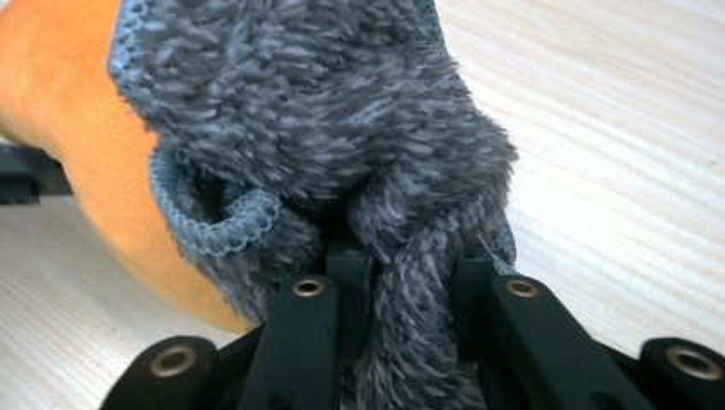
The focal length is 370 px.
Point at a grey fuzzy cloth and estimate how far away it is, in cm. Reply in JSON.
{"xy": [300, 98], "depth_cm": 7.2}
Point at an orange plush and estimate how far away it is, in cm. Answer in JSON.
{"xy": [67, 115], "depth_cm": 10.1}
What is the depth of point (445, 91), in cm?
7.9
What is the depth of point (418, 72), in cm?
7.9
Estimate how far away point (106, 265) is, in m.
0.174
